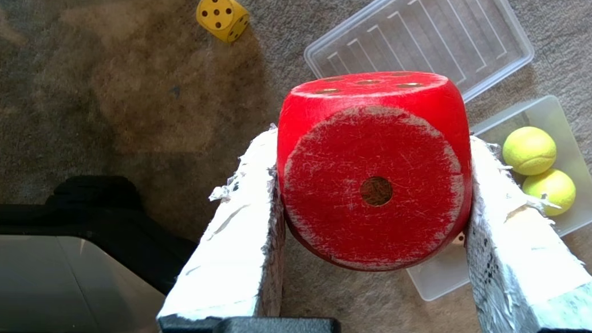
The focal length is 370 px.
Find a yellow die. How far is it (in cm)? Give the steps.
Location: (222, 16)
Endpoints: (209, 30), (234, 0)
Apparent size = sqrt((234 - 209)^2 + (30 - 0)^2) = 39 px
Real size ≈ 4.9 cm
Distance from the camera = focal length * real size / apparent size = 370 * 4.9 / 39 = 46.5 cm
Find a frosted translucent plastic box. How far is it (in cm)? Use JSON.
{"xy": [438, 275], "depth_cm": 53.2}
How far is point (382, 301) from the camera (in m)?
0.581
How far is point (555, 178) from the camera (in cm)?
48.9
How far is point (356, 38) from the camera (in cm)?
50.9
